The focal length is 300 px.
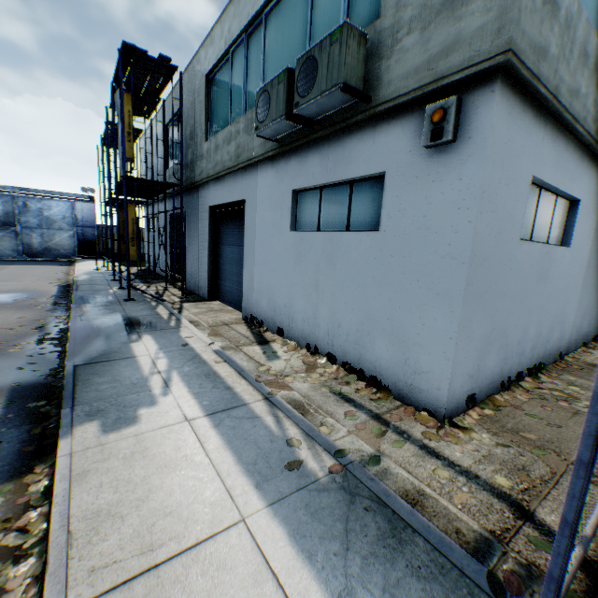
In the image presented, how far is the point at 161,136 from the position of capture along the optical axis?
1777 centimetres

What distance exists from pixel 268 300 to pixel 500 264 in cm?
577

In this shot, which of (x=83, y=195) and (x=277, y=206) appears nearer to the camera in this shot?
(x=277, y=206)

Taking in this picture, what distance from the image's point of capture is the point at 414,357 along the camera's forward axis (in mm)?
4969

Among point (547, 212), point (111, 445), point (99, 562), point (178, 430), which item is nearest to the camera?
point (99, 562)

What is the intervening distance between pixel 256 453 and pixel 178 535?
1229 millimetres

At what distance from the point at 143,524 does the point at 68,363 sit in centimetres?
457

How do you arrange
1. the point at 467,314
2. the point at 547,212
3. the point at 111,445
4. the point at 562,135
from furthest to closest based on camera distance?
the point at 547,212, the point at 562,135, the point at 467,314, the point at 111,445

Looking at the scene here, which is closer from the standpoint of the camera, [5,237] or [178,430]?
[178,430]

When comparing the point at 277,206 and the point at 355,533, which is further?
the point at 277,206

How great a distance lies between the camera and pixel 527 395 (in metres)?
5.80

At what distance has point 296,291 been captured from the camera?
7609mm

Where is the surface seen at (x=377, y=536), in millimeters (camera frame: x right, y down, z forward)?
(729, 2196, 2762)

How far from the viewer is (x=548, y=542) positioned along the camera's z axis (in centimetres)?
281

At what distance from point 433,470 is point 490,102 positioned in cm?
472

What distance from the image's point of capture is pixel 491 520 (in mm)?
3002

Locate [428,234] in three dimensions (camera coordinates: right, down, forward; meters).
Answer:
(2.01, -1.01, 4.65)

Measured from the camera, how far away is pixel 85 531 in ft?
8.68

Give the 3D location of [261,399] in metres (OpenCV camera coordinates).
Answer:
(-0.64, 1.70, 5.05)

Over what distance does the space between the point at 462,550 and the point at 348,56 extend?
6504mm

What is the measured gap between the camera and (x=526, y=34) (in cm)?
369

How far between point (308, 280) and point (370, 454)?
4176mm

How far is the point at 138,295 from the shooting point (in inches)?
515
